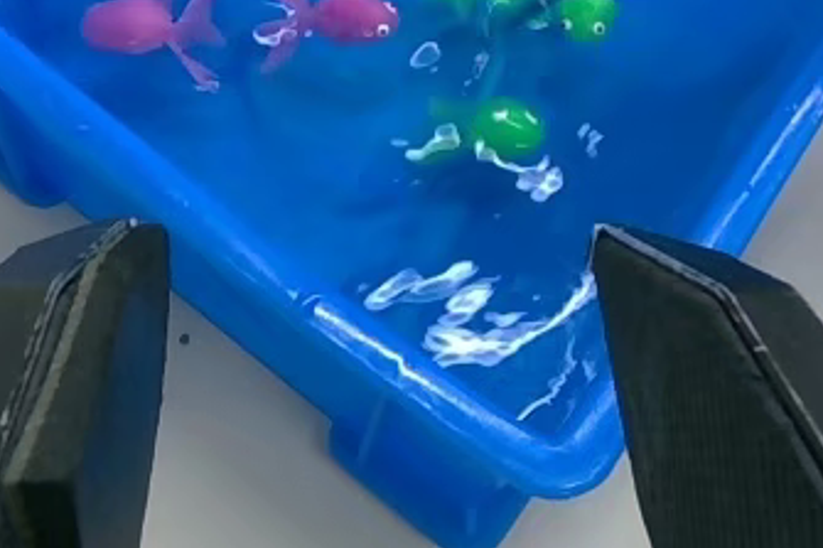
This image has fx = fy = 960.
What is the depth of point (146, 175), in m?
0.180
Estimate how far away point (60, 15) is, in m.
0.263
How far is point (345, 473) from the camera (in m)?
0.227
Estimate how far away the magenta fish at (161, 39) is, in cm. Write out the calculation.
Real size: about 3.7 cm
Opposite edges: (84, 39), (219, 39)
Size in the image = 219 - 84 = 135 px
Distance from the camera = focal length * real size / size in the image = 960 * 3.7 / 135 = 26.3 cm
